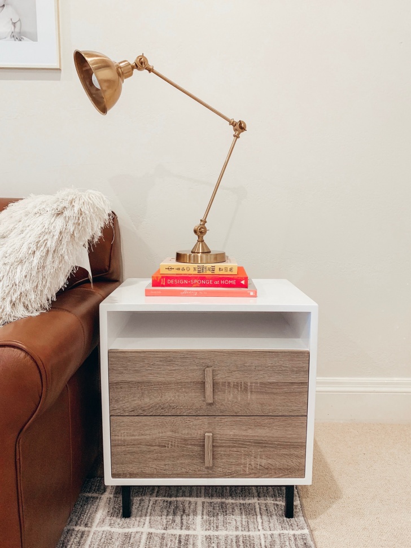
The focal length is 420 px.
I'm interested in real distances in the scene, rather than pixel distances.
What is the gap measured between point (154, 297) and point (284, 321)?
42 cm

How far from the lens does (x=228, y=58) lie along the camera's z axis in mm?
1409

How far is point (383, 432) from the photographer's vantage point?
1499 mm

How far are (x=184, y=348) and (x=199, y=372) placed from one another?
0.07 metres

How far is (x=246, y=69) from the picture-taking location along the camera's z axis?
1415mm

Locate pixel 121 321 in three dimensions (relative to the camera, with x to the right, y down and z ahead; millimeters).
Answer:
(-227, 128, 1137)

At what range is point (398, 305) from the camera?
1539mm

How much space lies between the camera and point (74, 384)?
1009 mm

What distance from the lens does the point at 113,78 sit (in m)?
1.06

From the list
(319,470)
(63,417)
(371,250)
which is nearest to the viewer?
(63,417)

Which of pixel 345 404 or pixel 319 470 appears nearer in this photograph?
pixel 319 470

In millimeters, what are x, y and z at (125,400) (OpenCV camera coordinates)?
(-191, 303, 1011)

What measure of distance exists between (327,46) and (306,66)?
9 centimetres

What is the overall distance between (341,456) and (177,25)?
1500mm

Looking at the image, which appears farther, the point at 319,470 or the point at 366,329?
the point at 366,329

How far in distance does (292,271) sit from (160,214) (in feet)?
1.69

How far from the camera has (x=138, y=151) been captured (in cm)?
145

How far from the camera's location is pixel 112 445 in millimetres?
1022

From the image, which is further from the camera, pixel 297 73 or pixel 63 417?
pixel 297 73

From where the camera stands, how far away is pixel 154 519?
1.05 meters

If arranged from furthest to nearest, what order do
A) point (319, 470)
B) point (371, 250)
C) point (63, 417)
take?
point (371, 250) → point (319, 470) → point (63, 417)

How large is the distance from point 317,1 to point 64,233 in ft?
3.81

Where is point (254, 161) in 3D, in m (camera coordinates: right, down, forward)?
(0.17, -0.39, 1.46)
